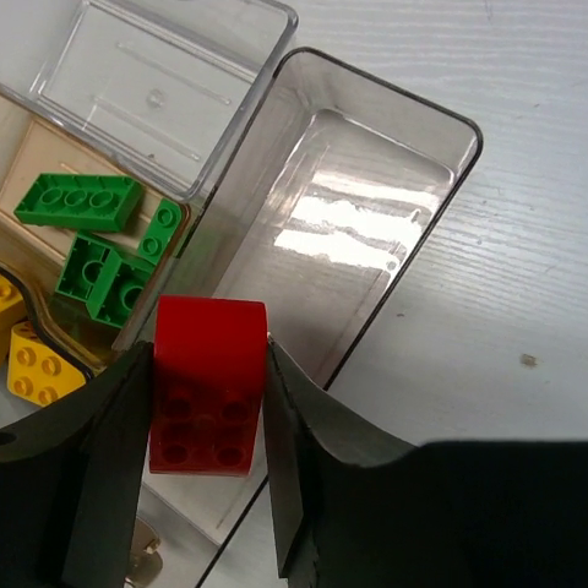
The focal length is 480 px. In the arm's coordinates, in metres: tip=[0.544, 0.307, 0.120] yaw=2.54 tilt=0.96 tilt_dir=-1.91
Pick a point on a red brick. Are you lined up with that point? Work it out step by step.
Red brick: at (210, 392)
Going straight down, the gripper lands at: (209, 354)
Gap right in the image ≈ 0.004 m
Gap up in the image ≈ -0.009 m
Image right, in the arm's axes = (cos(yaw), sin(yaw)) = (cos(2.54), sin(2.54)) = (-0.824, 0.566)
Image up, in the arm's axes = (-sin(yaw), cos(yaw)) = (-0.566, -0.824)
Move = gap right × image right + gap up × image up = 0.004 × (-0.824, 0.566) + (-0.009) × (-0.566, -0.824) = (0.002, 0.010) m
Target = tip + move = (0.544, 0.307) + (0.002, 0.010) = (0.546, 0.317) m
Distance to move = √(0.002² + 0.010²) = 0.010 m
Lined up (within 0.02 m)? 0.010 < 0.02, so yes
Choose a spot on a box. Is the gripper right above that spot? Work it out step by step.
Box: at (385, 86)
Going straight down, the gripper lands at: (209, 354)
Gap right in the image ≈ 0.051 m
Gap up in the image ≈ 0.095 m
Image right, in the arm's axes = (cos(yaw), sin(yaw)) = (cos(2.54), sin(2.54)) = (-0.824, 0.566)
Image up, in the arm's axes = (-sin(yaw), cos(yaw)) = (-0.566, -0.824)
Move = gap right × image right + gap up × image up = 0.051 × (-0.824, 0.566) + 0.095 × (-0.566, -0.824) = (-0.096, -0.049) m
Target = tip + move = (0.544, 0.307) + (-0.096, -0.049) = (0.448, 0.258) m
Distance to move = √((-0.096)² + (-0.049)²) = 0.108 m
Lined up (within 0.02 m)? 0.108 ≥ 0.02, so no
